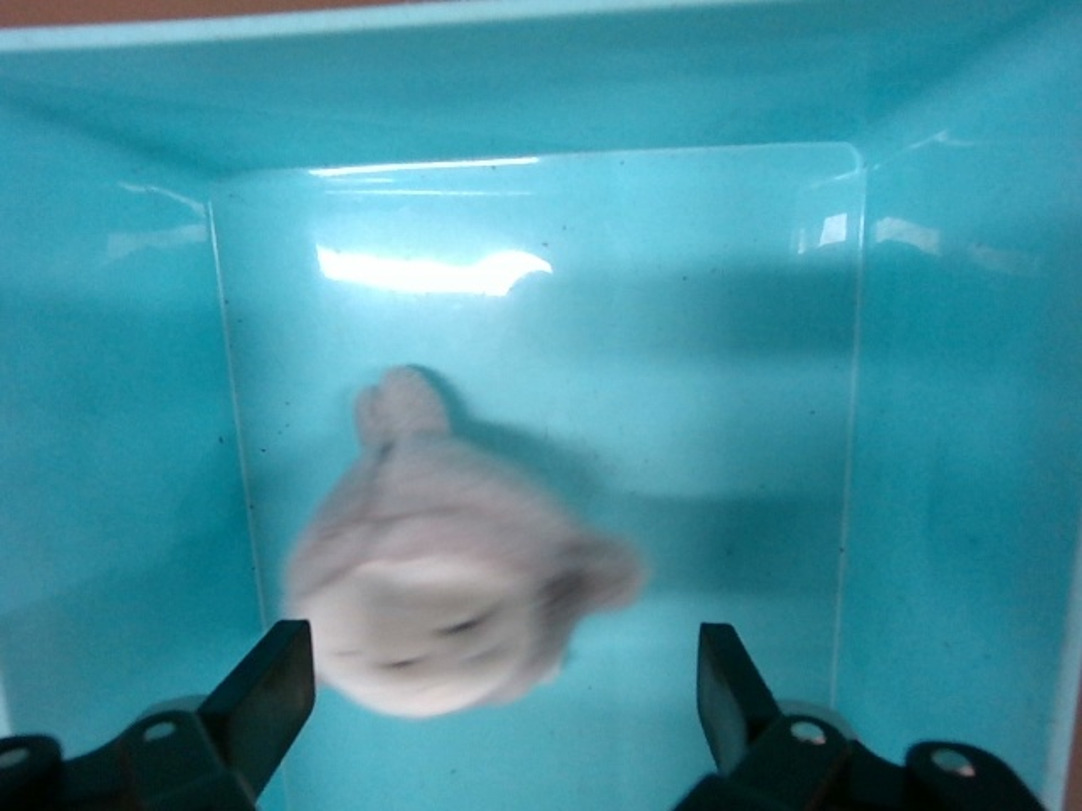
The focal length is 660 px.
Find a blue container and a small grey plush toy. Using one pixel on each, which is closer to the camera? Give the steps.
Blue container: pixel (731, 262), depth ≈ 21.5 cm
Small grey plush toy: pixel (445, 582), depth ≈ 19.4 cm
Compare the depths: 19.4 < 21.5
Answer: small grey plush toy
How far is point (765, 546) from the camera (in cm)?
23.3
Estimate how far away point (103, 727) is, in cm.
18.1
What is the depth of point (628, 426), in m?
0.23
